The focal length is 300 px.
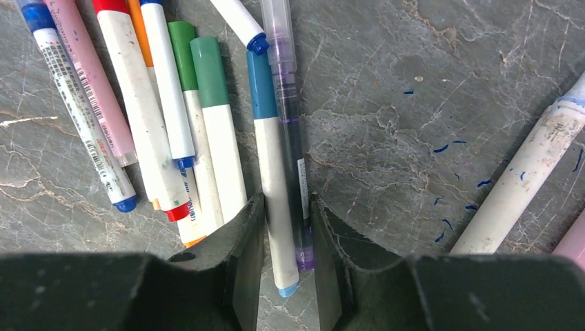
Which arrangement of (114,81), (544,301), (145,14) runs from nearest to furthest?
(544,301), (145,14), (114,81)

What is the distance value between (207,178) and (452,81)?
0.401 ft

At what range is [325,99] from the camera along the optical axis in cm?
14.2

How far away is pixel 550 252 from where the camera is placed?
0.491ft

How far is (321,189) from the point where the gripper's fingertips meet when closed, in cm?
1.8

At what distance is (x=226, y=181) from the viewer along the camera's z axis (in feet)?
0.453

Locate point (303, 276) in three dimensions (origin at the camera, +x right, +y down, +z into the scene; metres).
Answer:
(0.007, 0.060, 0.162)

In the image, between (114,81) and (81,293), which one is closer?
(81,293)

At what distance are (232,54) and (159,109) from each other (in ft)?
0.139

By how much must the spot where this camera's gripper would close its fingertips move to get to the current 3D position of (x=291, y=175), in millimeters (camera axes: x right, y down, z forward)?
(2, -12, -7)

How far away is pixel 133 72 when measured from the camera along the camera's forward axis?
0.128 meters

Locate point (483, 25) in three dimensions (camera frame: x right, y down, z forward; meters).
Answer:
(0.085, -0.062, 0.130)

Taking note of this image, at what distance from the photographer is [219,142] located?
0.136m

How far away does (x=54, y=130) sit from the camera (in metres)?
0.156

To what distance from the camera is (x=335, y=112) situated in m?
0.143

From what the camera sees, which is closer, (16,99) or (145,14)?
(145,14)

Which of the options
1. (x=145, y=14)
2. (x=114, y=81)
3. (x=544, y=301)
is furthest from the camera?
(x=114, y=81)

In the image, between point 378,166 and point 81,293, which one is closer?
point 81,293

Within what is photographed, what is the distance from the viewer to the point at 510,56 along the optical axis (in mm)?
132

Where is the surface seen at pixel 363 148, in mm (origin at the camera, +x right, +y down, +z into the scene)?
(35, -9, 145)

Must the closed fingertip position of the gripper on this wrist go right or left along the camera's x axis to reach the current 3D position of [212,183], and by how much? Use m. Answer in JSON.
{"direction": "left", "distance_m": 0.036}

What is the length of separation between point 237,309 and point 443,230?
0.397 ft

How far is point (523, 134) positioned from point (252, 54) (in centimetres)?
13.0

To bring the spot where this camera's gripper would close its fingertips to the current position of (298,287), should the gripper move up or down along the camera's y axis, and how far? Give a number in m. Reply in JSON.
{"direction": "down", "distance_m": 0.050}

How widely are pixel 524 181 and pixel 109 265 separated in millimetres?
158

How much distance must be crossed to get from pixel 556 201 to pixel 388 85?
0.100 metres

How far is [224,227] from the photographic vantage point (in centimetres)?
9.9
